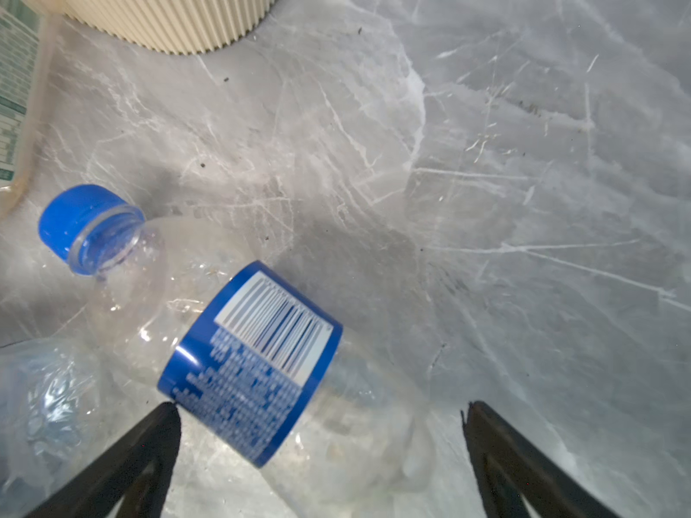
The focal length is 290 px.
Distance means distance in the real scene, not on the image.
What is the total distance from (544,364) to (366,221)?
4.59 inches

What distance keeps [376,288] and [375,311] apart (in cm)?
1.1

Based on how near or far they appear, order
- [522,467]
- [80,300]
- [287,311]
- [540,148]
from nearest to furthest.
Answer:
[522,467] < [287,311] < [80,300] < [540,148]

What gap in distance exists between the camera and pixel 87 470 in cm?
6.3

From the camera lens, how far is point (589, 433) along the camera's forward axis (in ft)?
0.537

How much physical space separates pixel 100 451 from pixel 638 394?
0.272 metres

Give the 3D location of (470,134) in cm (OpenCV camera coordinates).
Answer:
(6.7, -6.4, 16.3)

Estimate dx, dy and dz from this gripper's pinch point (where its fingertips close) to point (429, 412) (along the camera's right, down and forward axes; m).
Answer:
(0.051, 0.024, 0.058)

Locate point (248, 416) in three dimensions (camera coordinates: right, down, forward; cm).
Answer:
(-3.0, 4.5, 8.8)

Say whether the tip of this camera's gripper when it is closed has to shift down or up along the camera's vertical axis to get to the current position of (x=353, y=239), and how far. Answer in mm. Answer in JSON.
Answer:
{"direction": "up", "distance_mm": 58}

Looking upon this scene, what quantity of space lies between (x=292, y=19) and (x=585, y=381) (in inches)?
9.38

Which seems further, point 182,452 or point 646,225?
point 646,225

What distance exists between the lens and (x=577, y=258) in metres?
0.168

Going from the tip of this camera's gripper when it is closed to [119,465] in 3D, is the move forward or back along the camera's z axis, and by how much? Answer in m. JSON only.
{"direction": "back", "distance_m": 0.029}

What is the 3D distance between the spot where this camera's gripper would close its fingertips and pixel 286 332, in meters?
0.028

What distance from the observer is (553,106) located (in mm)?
171

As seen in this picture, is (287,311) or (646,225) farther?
(646,225)

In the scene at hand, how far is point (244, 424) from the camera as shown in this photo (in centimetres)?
8.8

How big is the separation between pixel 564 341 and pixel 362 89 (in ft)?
0.541

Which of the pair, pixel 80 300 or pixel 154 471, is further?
pixel 80 300

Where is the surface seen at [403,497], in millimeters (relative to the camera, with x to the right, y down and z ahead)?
(28, 110, 149)

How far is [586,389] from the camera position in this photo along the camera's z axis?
16.5 cm

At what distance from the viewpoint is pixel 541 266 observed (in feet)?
0.541

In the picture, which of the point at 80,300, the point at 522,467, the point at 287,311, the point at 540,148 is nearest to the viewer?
the point at 522,467

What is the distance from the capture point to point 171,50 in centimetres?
13.9

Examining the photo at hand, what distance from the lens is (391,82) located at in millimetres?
159

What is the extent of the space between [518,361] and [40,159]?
262 millimetres
